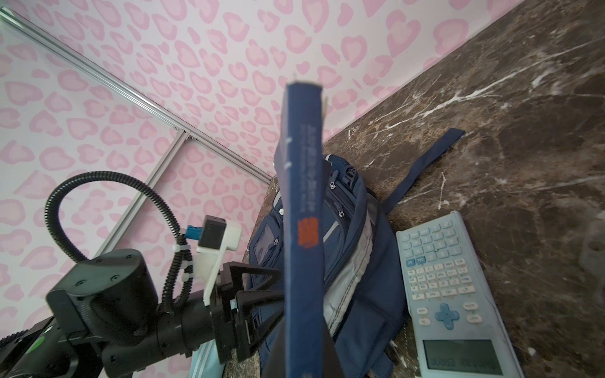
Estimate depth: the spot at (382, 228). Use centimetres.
roughly 30.7 centimetres
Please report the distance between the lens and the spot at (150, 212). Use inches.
roughly 28.9 inches
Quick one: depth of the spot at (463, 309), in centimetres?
roughly 20.5 centimetres
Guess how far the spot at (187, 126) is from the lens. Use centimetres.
roughly 85.1 centimetres
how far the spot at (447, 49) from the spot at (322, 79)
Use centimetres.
roughly 27.4 centimetres
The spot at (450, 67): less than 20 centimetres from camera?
no
